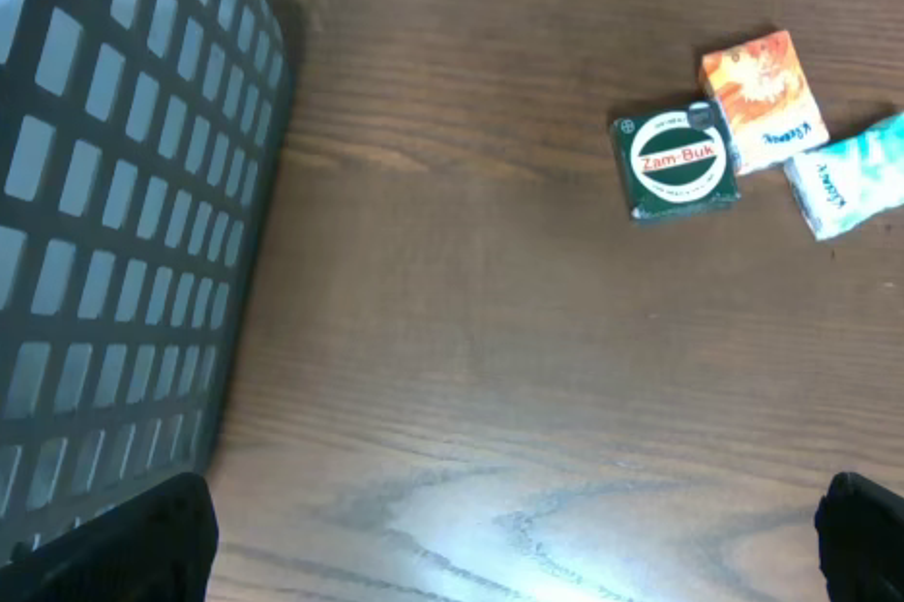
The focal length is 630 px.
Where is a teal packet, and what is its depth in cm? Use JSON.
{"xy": [868, 173], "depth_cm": 35.4}
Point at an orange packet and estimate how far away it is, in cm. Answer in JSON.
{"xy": [752, 76], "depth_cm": 37.2}
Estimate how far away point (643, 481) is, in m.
0.375
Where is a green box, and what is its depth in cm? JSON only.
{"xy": [674, 142], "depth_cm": 37.3}
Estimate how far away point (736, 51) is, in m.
0.374
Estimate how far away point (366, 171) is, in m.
0.409
